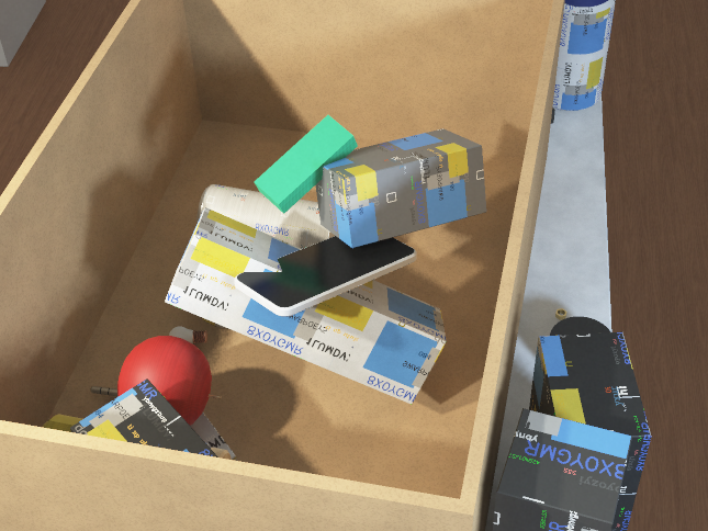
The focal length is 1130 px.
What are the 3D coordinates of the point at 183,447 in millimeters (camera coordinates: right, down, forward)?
(-125, 134, 831)

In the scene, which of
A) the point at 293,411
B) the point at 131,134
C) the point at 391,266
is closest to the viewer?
the point at 391,266

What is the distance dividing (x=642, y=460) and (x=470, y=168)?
292 millimetres

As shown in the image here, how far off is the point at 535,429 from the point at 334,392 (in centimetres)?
29.9

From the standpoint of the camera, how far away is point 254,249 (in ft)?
3.04

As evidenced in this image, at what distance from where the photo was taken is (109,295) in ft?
3.58

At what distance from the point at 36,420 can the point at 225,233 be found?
0.768ft

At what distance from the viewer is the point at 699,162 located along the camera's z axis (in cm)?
243.1

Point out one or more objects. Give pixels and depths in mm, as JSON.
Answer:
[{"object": "box", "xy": [402, 187], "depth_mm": 936}, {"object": "phone", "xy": [323, 273], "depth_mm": 910}, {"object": "block", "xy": [305, 164], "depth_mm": 950}]

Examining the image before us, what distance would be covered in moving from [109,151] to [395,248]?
0.29m

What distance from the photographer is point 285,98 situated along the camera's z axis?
1237 millimetres

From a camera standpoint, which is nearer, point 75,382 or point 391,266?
point 391,266

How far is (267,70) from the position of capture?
1.22 metres

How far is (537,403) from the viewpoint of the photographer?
2.842 feet

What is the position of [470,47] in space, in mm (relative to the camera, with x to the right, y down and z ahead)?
(117, -220, 1138)

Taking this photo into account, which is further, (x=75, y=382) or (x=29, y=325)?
(x=75, y=382)

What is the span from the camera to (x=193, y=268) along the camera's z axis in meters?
0.91

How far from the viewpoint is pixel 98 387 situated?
3.302ft
